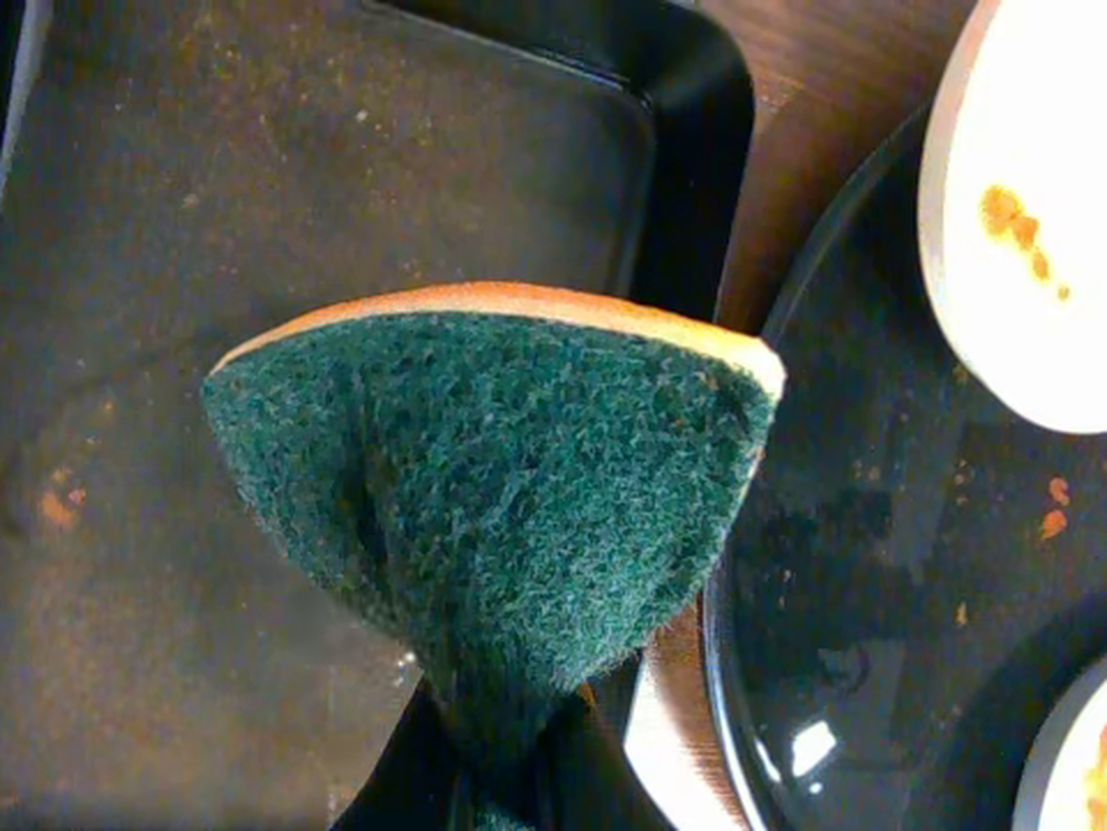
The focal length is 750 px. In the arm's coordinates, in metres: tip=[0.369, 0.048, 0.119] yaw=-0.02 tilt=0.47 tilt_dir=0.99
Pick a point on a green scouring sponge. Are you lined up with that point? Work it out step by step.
Green scouring sponge: at (492, 437)
Where the gripper would land: (503, 683)
Offset right in the picture: about -0.008 m
Offset up in the picture: about 0.034 m
Picture right, in the arm's axes = (cos(yaw), sin(yaw)) = (cos(-0.02), sin(-0.02)) = (1.000, -0.020)
Picture up, in the arm's axes = (-sin(yaw), cos(yaw)) = (0.020, 1.000)
Move = offset right * picture right + offset up * picture up = -0.008 * (1.000, -0.020) + 0.034 * (0.020, 1.000) = (-0.007, 0.034) m
Goal = tip + move = (0.369, 0.048) + (-0.007, 0.034) = (0.362, 0.082) m
Length of the move = sqrt((-0.007)^2 + 0.034^2) = 0.035 m
Lined up (within 0.02 m)? 0.035 >= 0.02, so no
